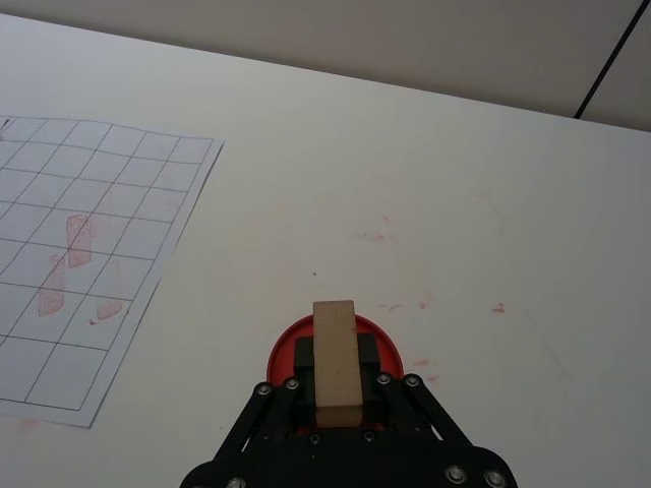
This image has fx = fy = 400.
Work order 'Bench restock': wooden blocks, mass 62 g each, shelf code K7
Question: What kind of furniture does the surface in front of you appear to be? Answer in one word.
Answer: Table

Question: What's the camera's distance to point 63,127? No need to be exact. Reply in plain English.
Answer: Point 63,127 sits about 29 cm away.

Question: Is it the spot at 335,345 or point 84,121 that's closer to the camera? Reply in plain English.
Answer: I'd say the spot at 335,345.

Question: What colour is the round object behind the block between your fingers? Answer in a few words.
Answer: Red

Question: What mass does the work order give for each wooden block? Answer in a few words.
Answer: 62 g

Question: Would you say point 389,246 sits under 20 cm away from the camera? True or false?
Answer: false

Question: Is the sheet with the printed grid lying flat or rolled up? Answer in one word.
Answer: Flat

